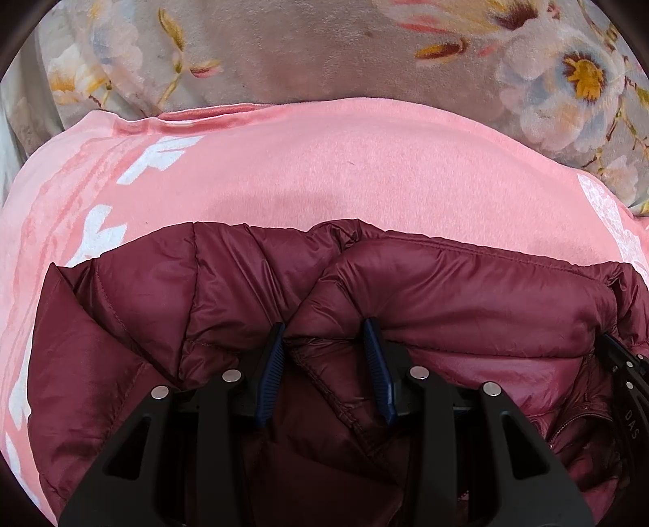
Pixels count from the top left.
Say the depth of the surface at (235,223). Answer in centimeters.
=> ~15.5 cm
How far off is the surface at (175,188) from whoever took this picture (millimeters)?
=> ~184 mm
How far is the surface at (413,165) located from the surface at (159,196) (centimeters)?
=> ~21.2 cm
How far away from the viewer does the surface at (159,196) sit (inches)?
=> ~7.1 in
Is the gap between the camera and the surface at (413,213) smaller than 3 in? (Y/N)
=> N
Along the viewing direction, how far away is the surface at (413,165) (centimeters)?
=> ~16.3 cm
